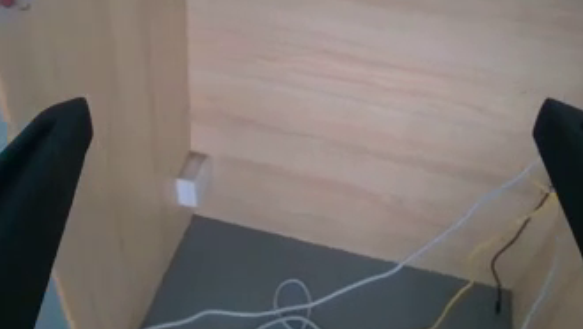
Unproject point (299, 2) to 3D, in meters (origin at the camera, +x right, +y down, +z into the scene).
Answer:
(0.014, -0.265, 0.954)

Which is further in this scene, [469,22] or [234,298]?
[234,298]

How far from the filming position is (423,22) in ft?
3.080

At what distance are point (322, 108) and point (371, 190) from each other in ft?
0.728

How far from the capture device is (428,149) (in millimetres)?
1108

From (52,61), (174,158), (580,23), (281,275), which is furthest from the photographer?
(281,275)

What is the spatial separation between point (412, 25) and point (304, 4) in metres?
0.177

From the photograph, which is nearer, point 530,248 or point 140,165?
point 140,165

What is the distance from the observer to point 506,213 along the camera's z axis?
116.0 cm

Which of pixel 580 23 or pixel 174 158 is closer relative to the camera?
pixel 580 23

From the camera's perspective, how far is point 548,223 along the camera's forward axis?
1143 mm

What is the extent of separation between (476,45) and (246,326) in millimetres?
703

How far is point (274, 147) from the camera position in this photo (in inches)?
46.72

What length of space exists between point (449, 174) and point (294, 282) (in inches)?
15.93

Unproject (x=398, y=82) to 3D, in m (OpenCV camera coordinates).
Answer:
(0.186, -0.144, 1.022)

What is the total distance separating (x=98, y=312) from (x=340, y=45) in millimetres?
596

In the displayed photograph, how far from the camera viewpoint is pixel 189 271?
1280mm

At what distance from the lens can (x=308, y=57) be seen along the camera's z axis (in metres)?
1.022

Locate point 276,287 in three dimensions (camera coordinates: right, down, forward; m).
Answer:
(-0.031, 0.260, 1.276)

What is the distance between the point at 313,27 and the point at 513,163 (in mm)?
444

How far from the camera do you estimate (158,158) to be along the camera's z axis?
3.460ft

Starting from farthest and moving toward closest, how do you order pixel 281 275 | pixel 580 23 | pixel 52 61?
1. pixel 281 275
2. pixel 580 23
3. pixel 52 61

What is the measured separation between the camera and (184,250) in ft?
4.295
